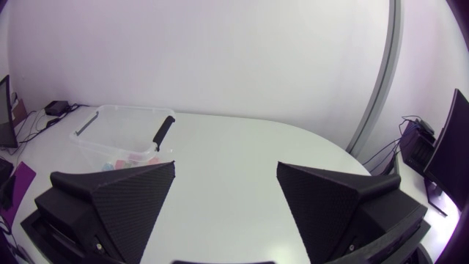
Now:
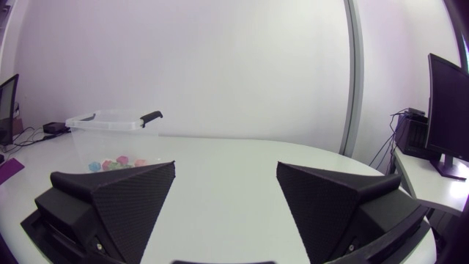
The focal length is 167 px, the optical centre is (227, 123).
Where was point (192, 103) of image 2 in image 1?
[204, 79]
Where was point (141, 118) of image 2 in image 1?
[155, 140]
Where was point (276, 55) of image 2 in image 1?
[303, 36]
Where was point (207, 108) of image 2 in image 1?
[220, 86]
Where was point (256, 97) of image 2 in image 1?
[274, 78]
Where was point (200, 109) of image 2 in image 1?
[212, 87]
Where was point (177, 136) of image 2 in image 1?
[187, 113]
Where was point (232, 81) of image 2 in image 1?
[250, 59]
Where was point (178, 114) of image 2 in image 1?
[188, 91]
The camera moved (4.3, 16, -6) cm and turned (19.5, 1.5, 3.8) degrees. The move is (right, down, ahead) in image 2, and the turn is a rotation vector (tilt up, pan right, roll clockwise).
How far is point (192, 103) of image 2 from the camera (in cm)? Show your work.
Same point in image 1: (204, 79)
Lens distortion: small
With the camera's turn undone = (204, 79) rotated by (-19.5, -1.5, -3.8) degrees = (199, 138)
Shift in y = 138 − 103 = 35 px
Pixels from centre = 138 − 123 = 15 px
Depth = (focal length × move down − pixels from centre × move ahead) / shift = (167 × 16 − 15 × (-6)) / 35 = (2672 − (-90)) / 35 = 2762 / 35 = 78.9 cm
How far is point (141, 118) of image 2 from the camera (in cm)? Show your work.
Same point in image 1: (155, 140)
Lens distortion: too large to triangulate
Depth ≈ 35.0 cm
